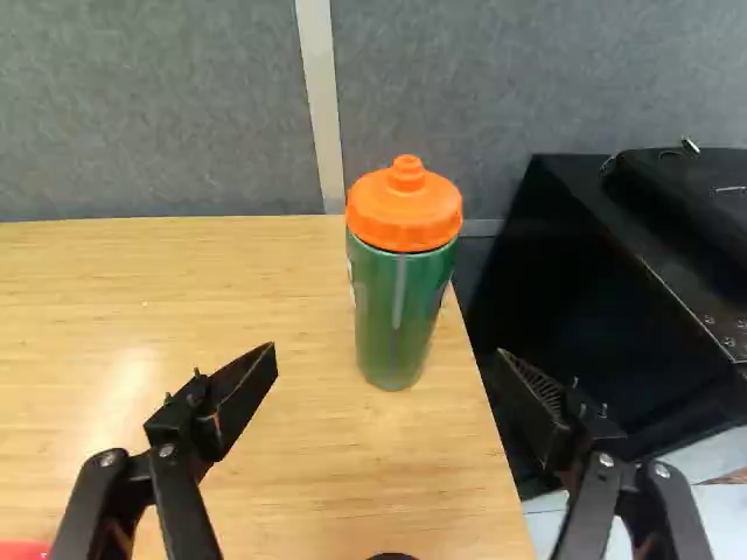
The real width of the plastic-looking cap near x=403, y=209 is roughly 7 centimetres.
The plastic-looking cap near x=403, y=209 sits 15 centimetres from the camera.
